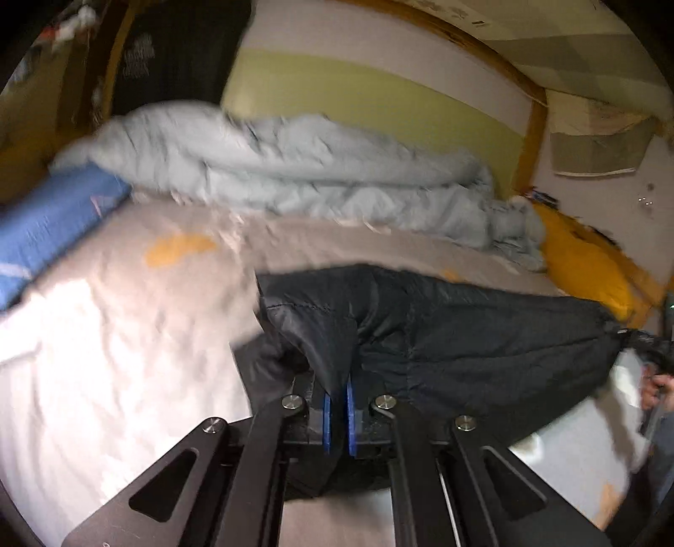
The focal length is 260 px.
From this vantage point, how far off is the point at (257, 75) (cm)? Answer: 71cm
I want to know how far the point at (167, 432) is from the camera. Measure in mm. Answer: 153mm
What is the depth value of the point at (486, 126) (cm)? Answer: 94cm
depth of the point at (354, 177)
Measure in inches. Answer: 25in
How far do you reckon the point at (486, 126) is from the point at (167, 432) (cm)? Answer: 148cm
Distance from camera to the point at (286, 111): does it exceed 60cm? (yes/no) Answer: yes
